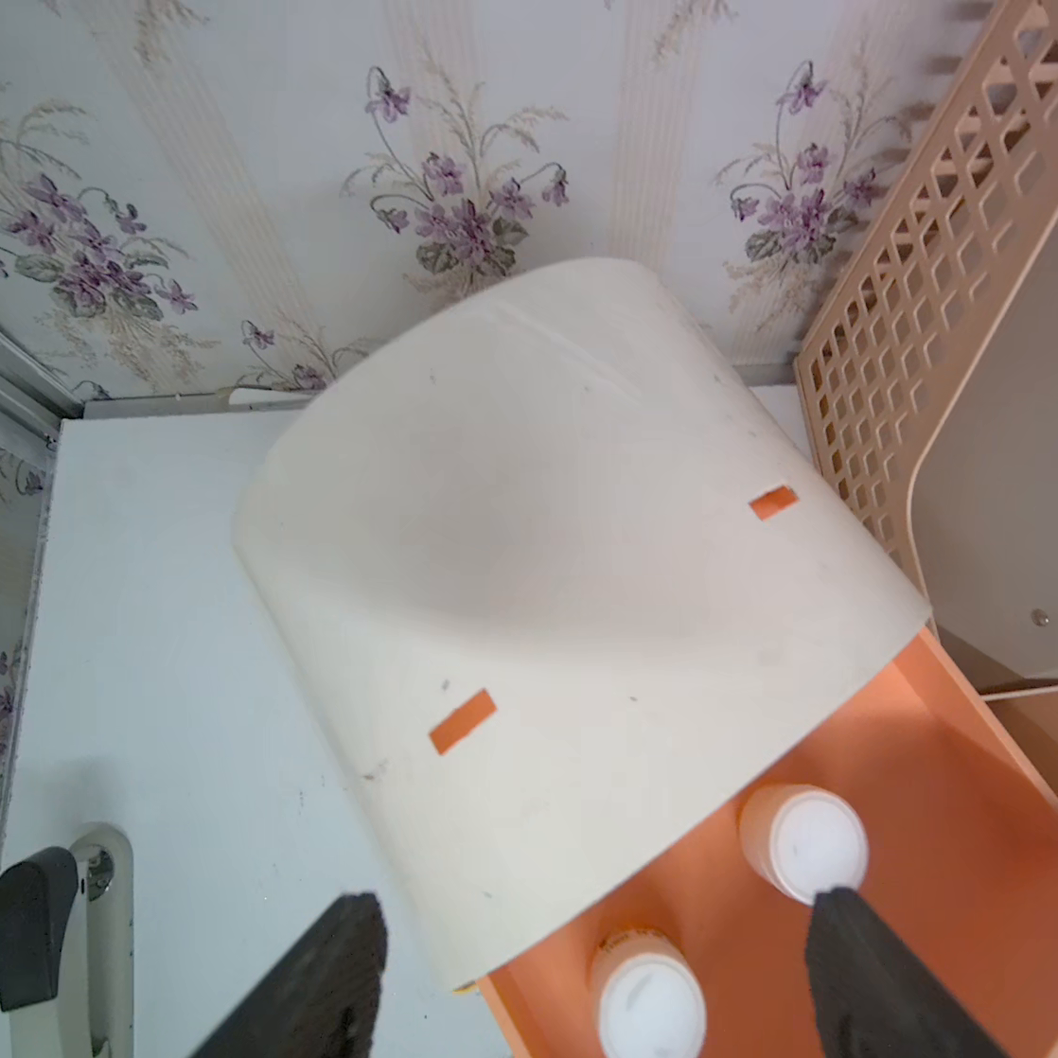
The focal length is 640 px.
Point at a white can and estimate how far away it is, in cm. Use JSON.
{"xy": [645, 987], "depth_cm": 18.9}
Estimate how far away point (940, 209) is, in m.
0.320
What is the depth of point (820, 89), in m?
0.332
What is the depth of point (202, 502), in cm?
44.1
